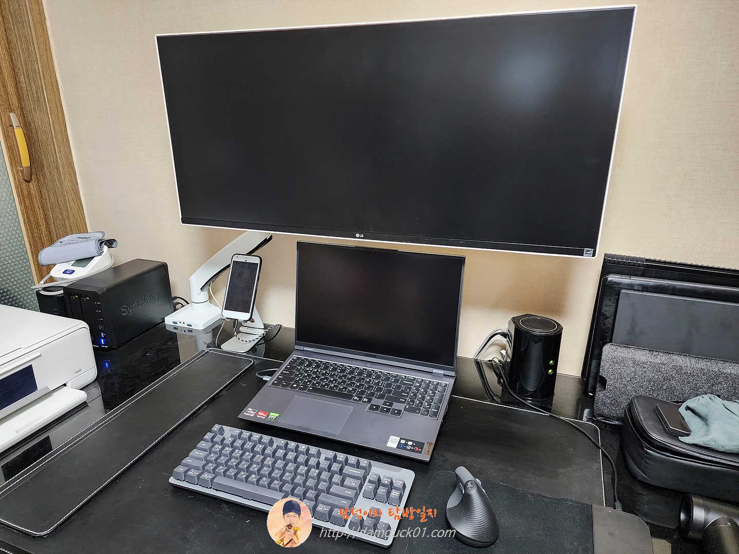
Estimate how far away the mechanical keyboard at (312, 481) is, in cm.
75.0
